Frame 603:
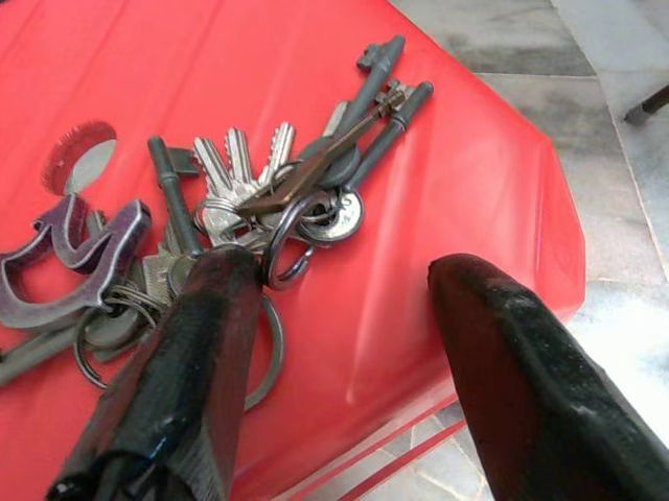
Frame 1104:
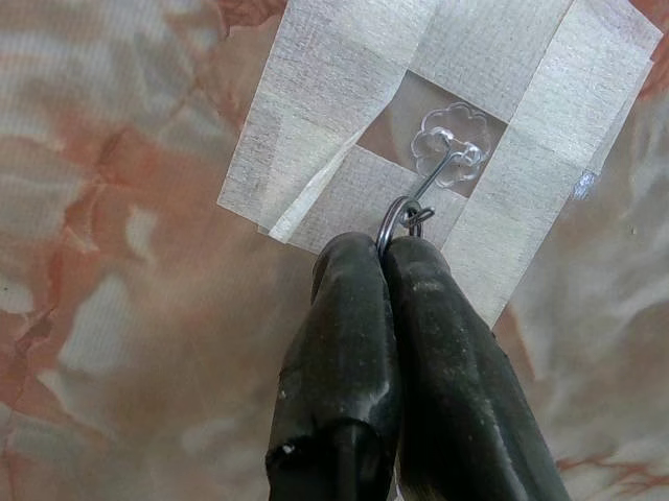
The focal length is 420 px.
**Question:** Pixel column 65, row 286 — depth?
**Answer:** around 11.8 cm

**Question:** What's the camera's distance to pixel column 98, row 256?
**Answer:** around 11.7 cm

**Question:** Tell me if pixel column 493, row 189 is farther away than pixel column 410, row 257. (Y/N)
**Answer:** Y

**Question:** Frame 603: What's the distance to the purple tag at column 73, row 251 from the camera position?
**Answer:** around 12.3 cm

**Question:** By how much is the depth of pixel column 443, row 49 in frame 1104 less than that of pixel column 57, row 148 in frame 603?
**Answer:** 4.7 cm

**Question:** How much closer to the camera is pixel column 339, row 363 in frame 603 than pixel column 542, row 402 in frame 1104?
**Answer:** 7.0 cm

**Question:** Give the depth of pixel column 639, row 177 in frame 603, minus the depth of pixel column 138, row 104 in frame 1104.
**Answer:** 46.2 cm

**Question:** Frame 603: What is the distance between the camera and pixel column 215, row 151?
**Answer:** around 13.2 cm

